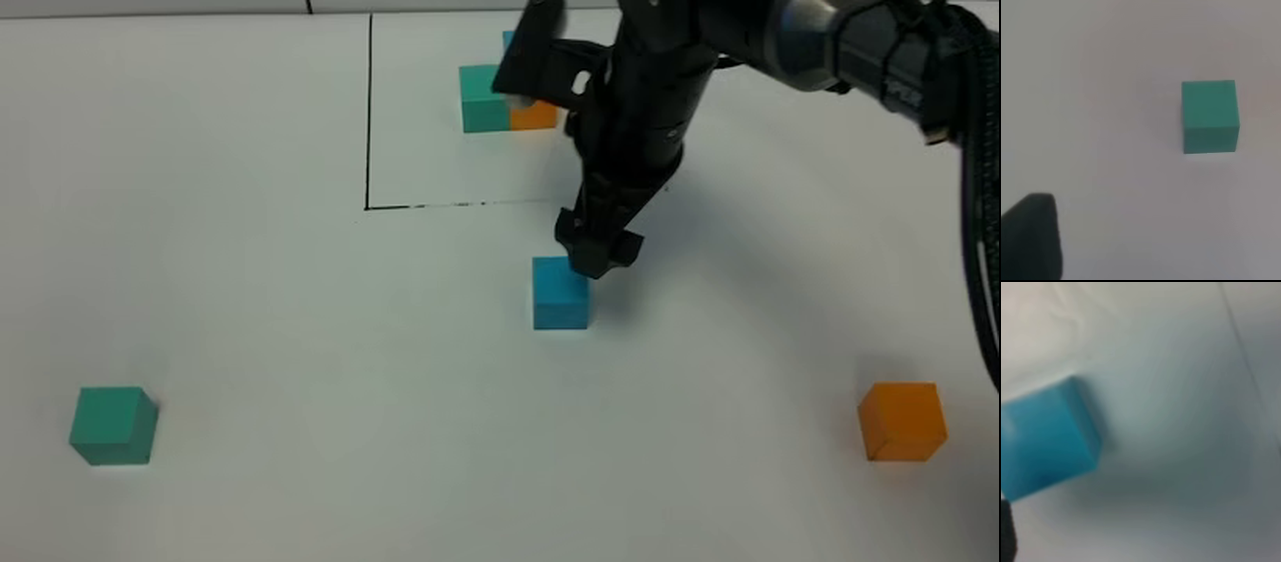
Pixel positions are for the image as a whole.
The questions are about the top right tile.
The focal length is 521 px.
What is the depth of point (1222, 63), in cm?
40.4
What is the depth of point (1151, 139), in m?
0.363
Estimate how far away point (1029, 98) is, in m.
0.383
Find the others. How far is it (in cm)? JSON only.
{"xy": [1210, 116], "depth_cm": 33.1}
